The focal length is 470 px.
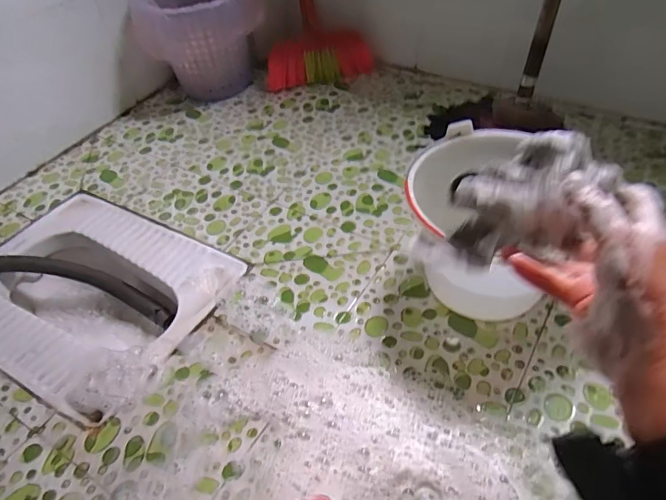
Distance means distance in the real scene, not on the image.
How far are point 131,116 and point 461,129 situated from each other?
957 mm

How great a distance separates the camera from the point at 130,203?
1.069 metres

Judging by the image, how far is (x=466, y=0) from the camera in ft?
4.317

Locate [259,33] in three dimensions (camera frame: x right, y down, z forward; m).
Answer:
(-0.214, -0.633, 1.412)

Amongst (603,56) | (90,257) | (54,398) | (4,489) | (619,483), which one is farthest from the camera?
(603,56)

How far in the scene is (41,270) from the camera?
1.011m

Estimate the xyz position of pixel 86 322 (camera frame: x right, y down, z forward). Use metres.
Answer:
(-0.510, 0.151, 0.978)

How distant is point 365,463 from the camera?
624 millimetres

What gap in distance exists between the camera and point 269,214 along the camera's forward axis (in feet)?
3.302

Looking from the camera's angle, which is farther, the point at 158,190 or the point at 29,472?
the point at 158,190

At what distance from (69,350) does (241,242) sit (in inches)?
14.13

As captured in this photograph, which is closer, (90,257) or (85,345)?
(85,345)

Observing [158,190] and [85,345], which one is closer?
[85,345]

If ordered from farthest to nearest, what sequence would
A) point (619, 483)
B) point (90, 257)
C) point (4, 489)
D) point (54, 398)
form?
point (90, 257), point (54, 398), point (4, 489), point (619, 483)

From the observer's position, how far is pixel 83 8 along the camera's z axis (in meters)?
1.207

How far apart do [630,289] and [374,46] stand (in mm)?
1249

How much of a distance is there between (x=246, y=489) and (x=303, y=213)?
0.552 metres

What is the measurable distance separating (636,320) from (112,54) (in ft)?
4.518

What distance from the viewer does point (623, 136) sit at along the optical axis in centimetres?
109.1

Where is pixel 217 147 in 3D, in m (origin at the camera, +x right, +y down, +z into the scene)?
(-0.287, -0.256, 1.192)

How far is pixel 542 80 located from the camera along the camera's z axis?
4.565 ft

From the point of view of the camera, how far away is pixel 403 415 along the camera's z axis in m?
0.672

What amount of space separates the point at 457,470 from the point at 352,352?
0.234 metres
